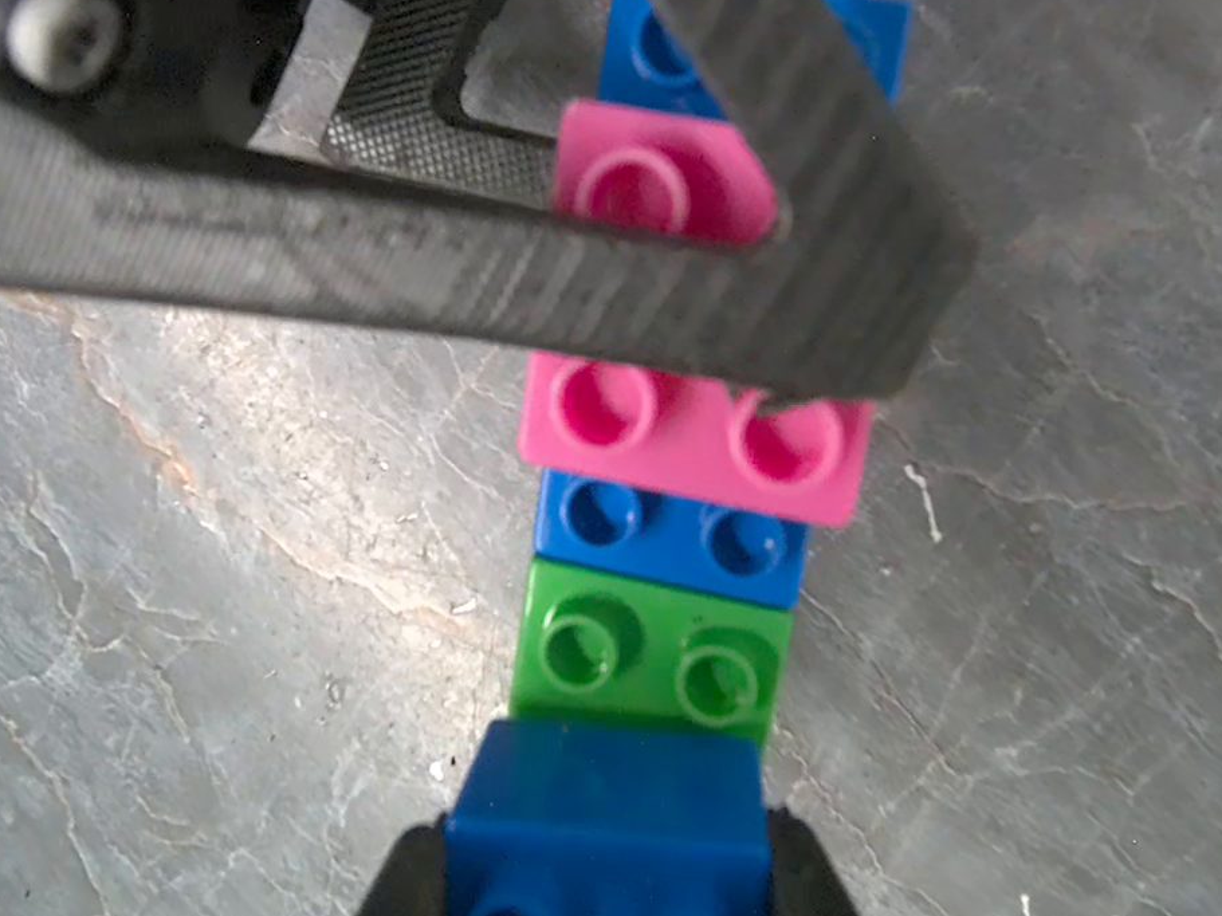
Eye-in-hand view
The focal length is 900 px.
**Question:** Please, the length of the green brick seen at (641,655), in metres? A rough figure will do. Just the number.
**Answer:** 0.03

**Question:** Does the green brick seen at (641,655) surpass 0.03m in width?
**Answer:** nope

